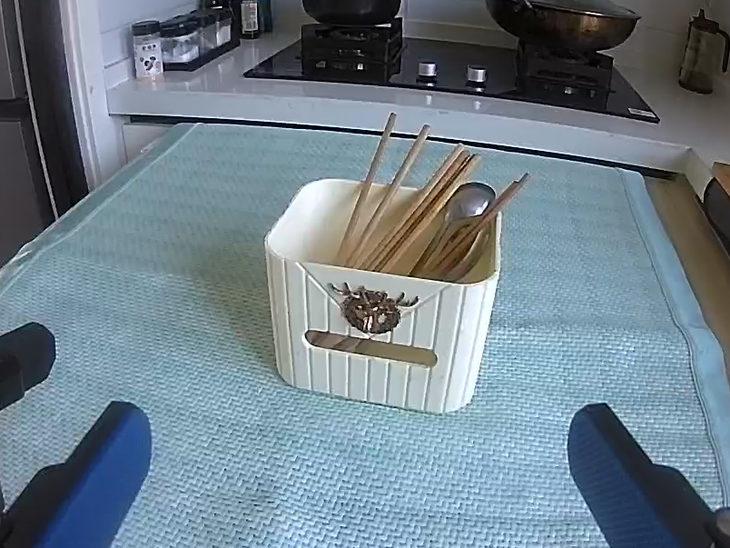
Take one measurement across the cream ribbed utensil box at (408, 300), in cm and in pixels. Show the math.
True size ≈ 15.4 cm
Edges: (267, 271), (489, 317)
Size in pixels = √((489 - 267)² + (317 - 271)²) = 227 px
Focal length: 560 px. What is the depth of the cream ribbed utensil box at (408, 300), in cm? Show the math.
Depth = focal length · true size / size in pixels = 560 · 15.4 / 227 = 38.0 cm
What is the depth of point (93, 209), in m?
0.680
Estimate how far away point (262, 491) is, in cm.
35.1
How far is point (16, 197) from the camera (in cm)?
105.9
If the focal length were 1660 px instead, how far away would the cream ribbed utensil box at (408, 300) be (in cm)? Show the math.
Depth = focal length · true size / size in pixels = 1660 · 15.4 / 227 = 112.6 cm
